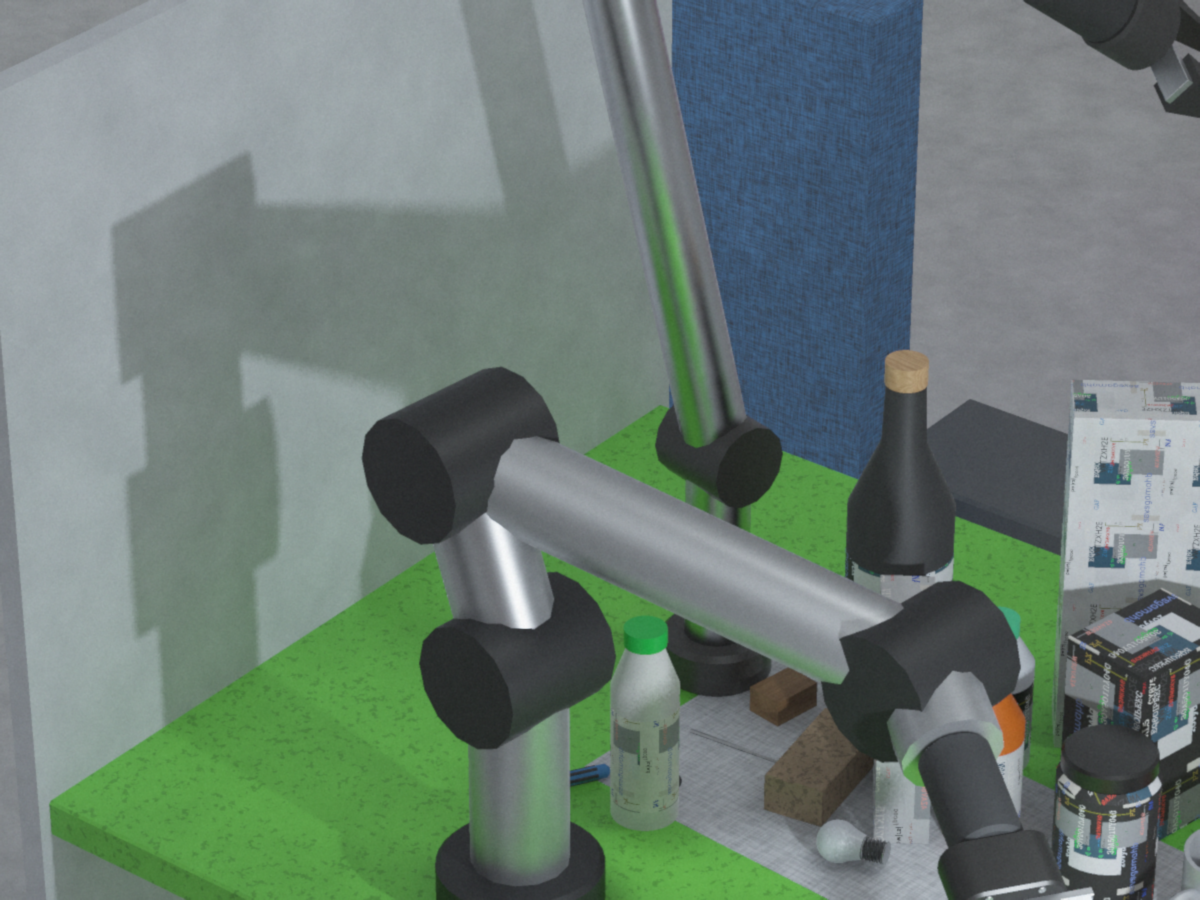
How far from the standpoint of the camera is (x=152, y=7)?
2.894 meters

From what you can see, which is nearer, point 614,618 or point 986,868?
point 986,868

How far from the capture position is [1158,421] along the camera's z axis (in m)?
2.970

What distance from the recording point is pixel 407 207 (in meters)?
3.176

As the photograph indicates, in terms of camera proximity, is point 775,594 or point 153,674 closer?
point 775,594

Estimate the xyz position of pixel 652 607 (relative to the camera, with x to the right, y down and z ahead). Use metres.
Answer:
(0.040, 0.119, 3.274)

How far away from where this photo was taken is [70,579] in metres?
2.996

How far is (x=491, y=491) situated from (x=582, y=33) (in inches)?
24.02

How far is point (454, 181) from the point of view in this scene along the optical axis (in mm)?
3213

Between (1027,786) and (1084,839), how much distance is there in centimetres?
18.1

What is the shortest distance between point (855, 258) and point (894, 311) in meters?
0.095

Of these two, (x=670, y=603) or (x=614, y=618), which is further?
(x=614, y=618)

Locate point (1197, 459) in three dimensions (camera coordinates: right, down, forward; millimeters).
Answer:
(410, 7, 2983)

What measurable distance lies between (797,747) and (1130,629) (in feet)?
0.836

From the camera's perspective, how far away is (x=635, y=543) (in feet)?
9.098

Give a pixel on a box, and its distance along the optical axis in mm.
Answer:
(815, 773), 3028 mm

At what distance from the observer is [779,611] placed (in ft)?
9.067

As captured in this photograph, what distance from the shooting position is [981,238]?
5578mm
